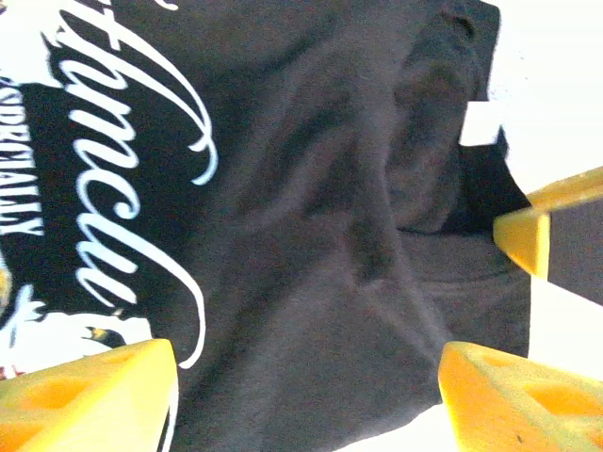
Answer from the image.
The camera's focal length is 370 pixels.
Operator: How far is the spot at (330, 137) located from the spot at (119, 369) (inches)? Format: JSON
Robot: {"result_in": 4.9}
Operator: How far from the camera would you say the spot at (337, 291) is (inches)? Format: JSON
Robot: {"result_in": 6.8}
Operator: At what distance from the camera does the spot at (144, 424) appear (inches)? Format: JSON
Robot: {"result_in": 3.1}
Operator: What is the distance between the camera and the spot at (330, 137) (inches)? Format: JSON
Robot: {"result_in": 6.5}
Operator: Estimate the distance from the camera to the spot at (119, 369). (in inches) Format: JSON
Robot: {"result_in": 2.9}
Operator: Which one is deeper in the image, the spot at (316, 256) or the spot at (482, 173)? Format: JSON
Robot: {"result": "spot at (482, 173)"}
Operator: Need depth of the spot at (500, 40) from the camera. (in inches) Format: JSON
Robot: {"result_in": 11.5}
